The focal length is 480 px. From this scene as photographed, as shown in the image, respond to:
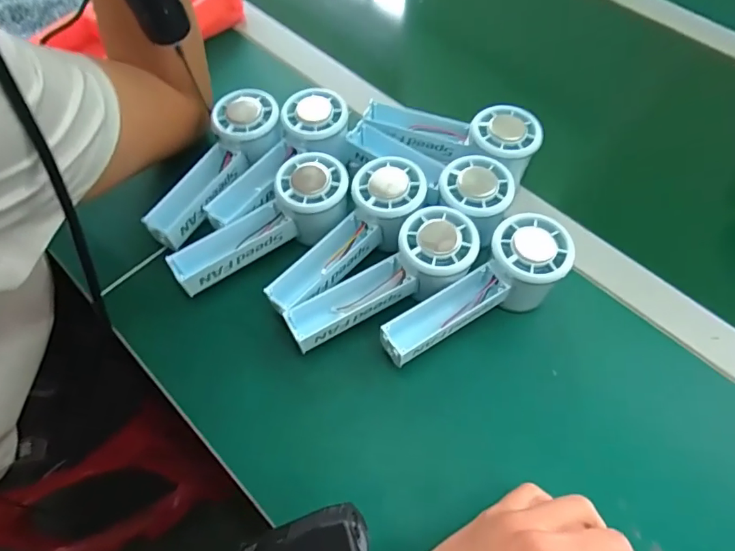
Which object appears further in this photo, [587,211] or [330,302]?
[587,211]

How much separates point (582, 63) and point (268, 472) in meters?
1.084

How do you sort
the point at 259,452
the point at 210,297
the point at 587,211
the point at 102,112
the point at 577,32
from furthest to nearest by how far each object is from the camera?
1. the point at 587,211
2. the point at 577,32
3. the point at 210,297
4. the point at 259,452
5. the point at 102,112

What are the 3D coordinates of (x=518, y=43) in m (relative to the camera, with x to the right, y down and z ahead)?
(0.356, -0.546, 1.126)

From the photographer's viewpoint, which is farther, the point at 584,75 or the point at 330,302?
the point at 584,75

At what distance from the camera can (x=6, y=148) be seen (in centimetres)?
24.1

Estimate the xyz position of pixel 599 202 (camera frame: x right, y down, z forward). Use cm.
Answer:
(55.3, -17.3, 114.0)

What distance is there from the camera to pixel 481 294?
36.3cm

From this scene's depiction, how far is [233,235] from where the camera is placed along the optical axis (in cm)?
38.7

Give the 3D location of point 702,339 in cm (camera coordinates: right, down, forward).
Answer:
(25.9, 4.9, 37.1)

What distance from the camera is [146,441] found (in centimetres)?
75.7

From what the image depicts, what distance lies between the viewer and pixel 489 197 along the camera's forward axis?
1.186 ft

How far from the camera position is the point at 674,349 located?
1.198 ft

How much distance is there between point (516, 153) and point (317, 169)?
0.161 m

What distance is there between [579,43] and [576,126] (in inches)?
6.99

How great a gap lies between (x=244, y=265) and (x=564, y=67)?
1004 millimetres

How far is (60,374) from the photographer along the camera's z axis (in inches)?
19.23

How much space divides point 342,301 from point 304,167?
4.38 inches

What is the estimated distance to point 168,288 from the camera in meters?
0.384

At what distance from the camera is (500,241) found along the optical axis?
0.345m

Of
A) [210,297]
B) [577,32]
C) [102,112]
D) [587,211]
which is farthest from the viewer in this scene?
[587,211]

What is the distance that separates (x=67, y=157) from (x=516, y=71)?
1.118 meters
